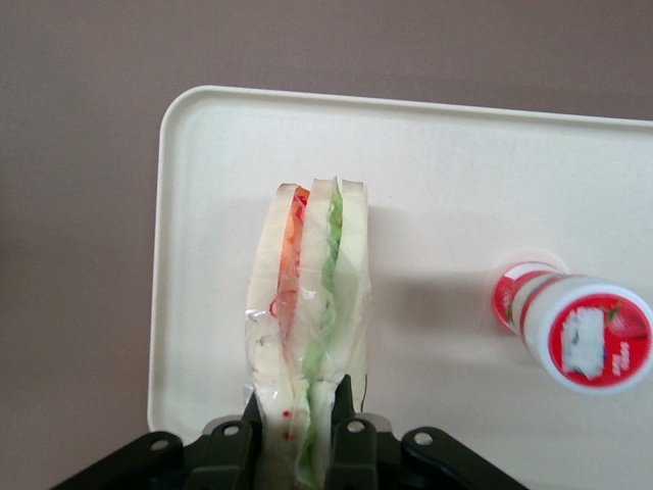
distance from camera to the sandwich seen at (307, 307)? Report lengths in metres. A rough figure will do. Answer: Roughly 0.15 m.
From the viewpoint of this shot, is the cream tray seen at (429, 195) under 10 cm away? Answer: no
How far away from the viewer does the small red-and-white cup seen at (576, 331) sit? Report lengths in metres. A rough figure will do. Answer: It's about 0.19 m away.
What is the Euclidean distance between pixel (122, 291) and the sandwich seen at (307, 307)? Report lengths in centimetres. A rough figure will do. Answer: Best guess: 21 cm.
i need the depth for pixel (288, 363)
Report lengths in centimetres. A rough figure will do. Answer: The depth is 14 cm.
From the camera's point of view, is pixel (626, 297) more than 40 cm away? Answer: no
